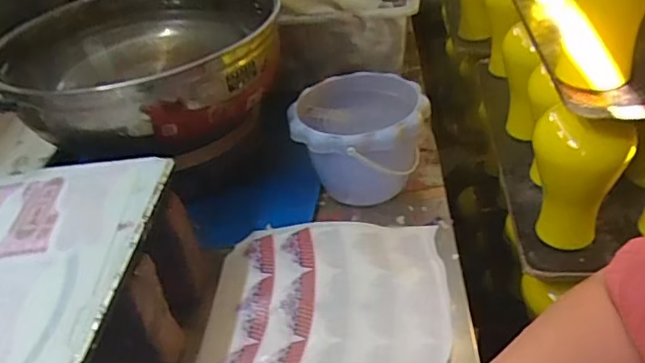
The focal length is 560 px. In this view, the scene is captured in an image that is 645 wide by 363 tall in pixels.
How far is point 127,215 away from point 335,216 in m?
0.243

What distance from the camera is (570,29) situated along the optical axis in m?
0.654

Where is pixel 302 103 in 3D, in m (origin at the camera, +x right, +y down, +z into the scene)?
(-0.023, -0.096, 0.708)

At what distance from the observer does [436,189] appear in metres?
0.703

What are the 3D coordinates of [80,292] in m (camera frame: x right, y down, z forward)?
(-0.179, 0.083, 0.427)

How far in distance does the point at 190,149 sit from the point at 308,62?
0.344m

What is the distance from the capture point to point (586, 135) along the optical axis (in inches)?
22.96

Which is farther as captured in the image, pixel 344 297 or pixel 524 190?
pixel 524 190

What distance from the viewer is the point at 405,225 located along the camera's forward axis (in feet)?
2.128

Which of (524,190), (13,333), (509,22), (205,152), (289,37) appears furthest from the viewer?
(509,22)

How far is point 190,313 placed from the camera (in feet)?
1.823

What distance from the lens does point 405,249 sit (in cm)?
60.8

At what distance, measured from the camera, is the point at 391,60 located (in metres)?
0.969

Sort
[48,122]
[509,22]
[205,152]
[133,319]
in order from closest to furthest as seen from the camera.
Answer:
1. [133,319]
2. [48,122]
3. [205,152]
4. [509,22]

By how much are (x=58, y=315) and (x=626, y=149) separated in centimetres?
55.3

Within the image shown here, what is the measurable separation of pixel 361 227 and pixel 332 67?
1.338ft

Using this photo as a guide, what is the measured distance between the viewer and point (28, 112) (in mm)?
581

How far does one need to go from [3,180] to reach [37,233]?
115 mm

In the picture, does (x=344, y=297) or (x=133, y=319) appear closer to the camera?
(x=133, y=319)

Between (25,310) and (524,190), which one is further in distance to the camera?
(524,190)

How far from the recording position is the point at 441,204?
0.674m

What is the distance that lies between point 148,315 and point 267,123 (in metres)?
0.341

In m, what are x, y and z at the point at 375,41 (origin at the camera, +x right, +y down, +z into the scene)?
(0.086, -0.221, 0.901)
